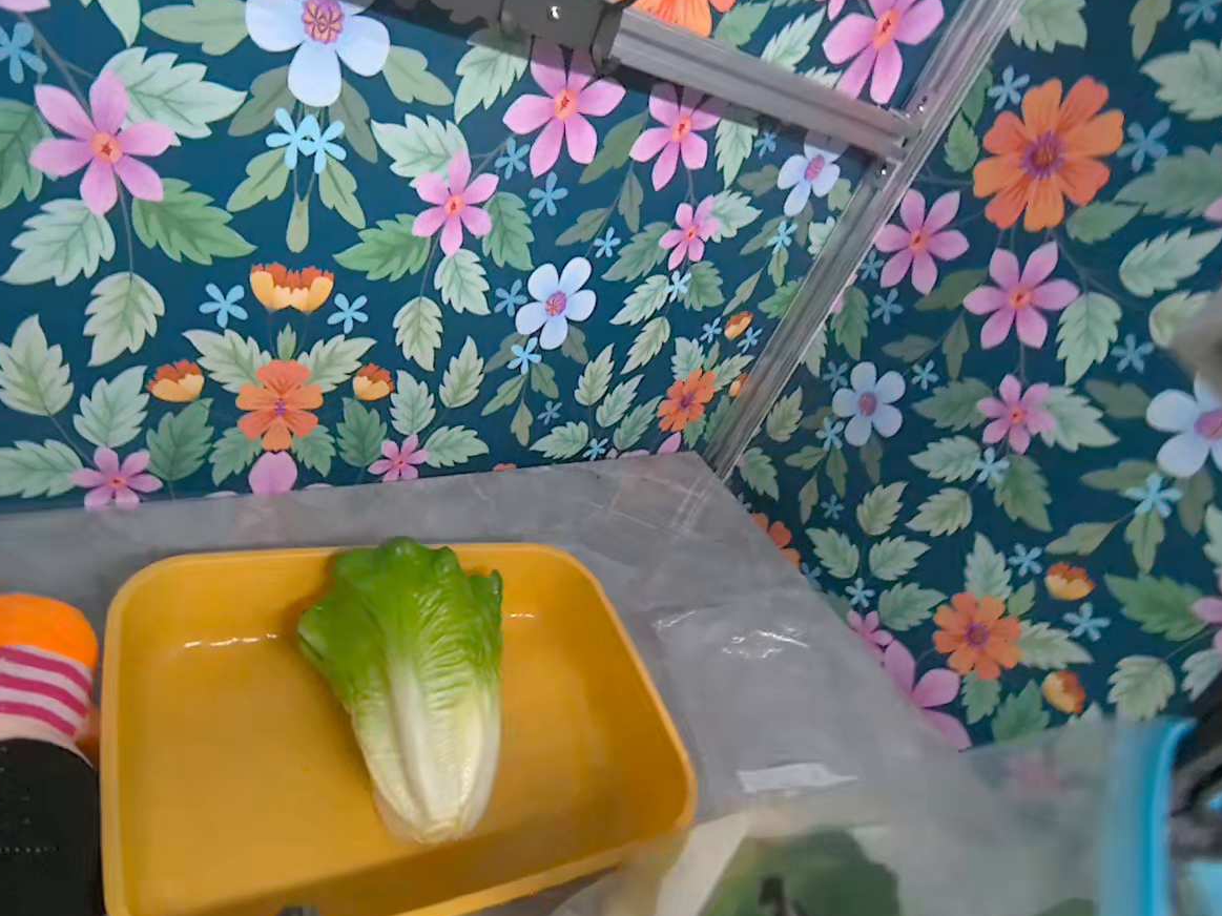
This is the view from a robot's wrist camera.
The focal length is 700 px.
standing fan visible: No
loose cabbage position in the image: (422, 693)
